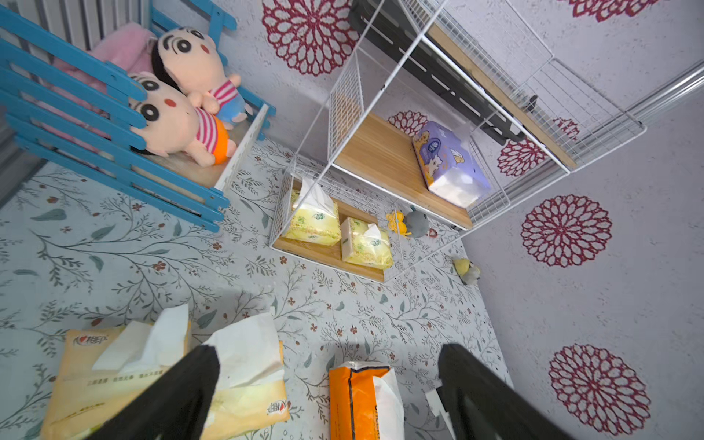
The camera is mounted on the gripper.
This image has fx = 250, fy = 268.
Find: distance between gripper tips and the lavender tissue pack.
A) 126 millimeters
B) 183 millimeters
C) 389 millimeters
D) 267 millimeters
C) 389 millimeters
